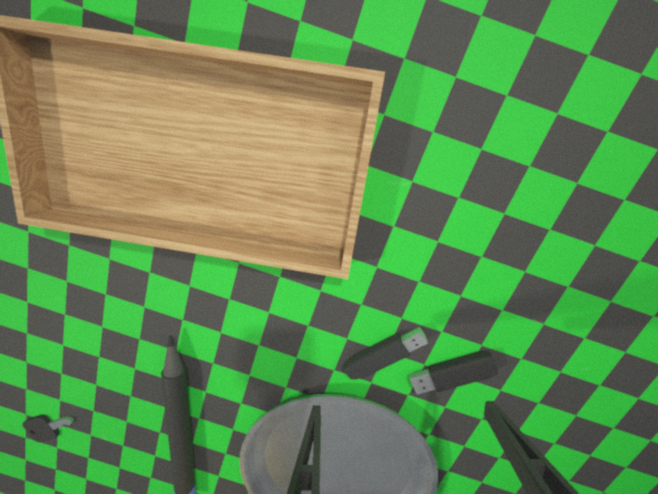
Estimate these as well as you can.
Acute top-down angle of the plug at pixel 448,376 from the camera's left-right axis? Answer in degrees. 24°.
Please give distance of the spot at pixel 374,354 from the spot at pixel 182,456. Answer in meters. 0.152 metres.
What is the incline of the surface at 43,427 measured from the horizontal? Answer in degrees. 1°.
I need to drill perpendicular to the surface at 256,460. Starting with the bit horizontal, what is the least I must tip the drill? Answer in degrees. 68°.
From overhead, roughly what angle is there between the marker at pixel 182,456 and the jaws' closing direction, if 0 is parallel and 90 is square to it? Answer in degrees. 84°.
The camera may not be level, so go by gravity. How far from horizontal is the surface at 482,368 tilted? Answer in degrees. 2°.
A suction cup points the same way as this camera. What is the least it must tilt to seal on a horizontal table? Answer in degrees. 20°.
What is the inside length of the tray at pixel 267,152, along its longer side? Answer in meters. 0.162 metres.
